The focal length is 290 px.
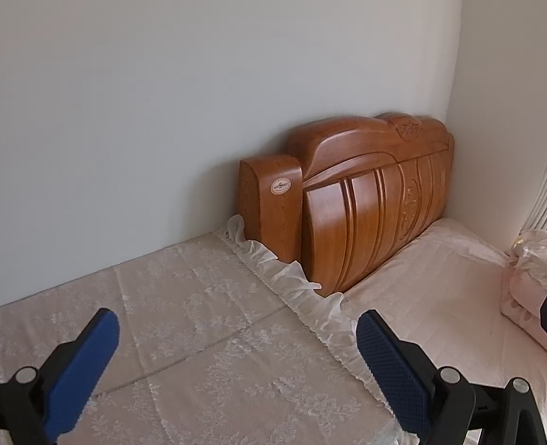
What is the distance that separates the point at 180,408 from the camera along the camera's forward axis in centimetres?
34.5

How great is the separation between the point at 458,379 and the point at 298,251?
2.342ft

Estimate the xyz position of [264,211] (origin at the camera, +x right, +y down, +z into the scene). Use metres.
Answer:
(-0.021, -0.026, 0.656)

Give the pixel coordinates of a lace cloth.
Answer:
(204, 353)

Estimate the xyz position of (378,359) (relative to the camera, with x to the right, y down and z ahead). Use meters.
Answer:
(0.040, 0.049, 0.094)

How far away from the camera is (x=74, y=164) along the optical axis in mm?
441

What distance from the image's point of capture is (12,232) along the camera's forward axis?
395 millimetres

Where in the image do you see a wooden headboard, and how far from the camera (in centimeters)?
[376,210], 94.0 centimeters

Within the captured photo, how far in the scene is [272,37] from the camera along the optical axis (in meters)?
0.579

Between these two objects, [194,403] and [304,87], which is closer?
[194,403]

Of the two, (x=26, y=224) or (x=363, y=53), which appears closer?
(x=26, y=224)

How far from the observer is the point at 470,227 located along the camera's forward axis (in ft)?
5.105

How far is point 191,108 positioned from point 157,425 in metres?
0.567

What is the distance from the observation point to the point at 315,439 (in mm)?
330

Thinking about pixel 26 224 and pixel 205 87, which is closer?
pixel 26 224

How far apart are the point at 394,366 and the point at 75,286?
0.626m

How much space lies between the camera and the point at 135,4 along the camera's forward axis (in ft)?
1.208

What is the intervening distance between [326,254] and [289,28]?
59.5 cm

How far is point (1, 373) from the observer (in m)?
0.288
